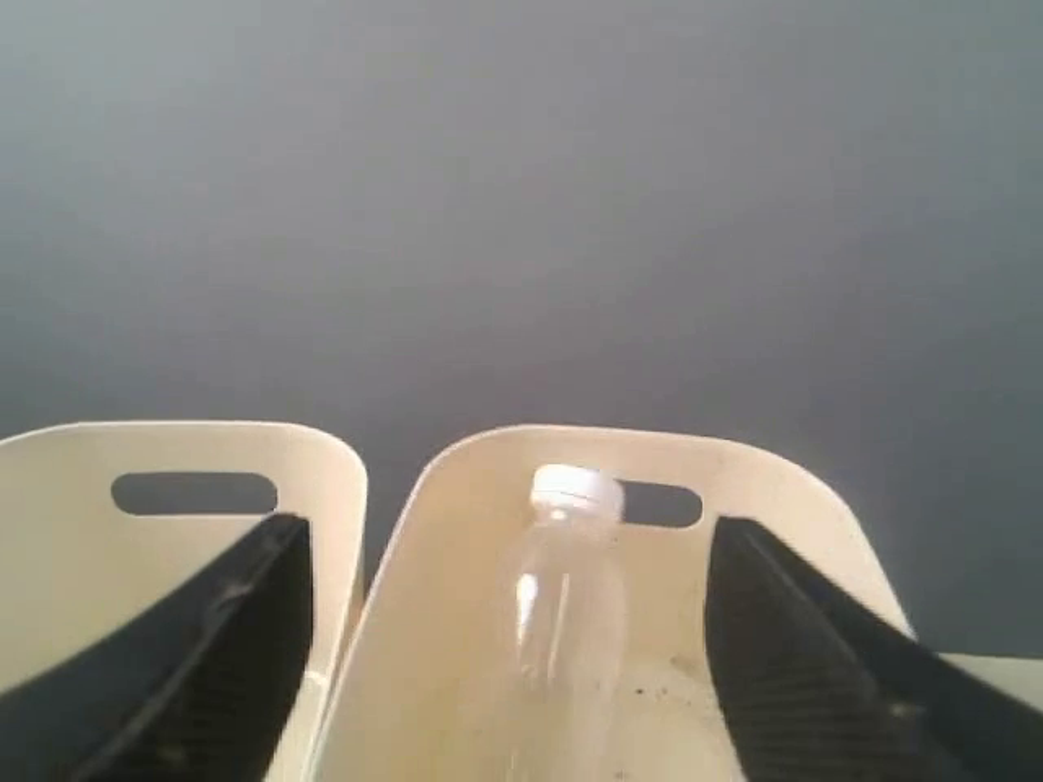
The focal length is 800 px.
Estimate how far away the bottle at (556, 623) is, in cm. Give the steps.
Actual span ~ 5.4 cm
Edges: (517, 622), (625, 626)
Span in pixels = sqrt((625 - 517)**2 + (626 - 622)**2) = 108 px
Depth = focal length * actual span / span in pixels = 800 * 5.4 / 108 = 40.0 cm
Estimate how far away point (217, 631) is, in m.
0.08
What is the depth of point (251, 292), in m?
0.67
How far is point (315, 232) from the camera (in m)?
0.64
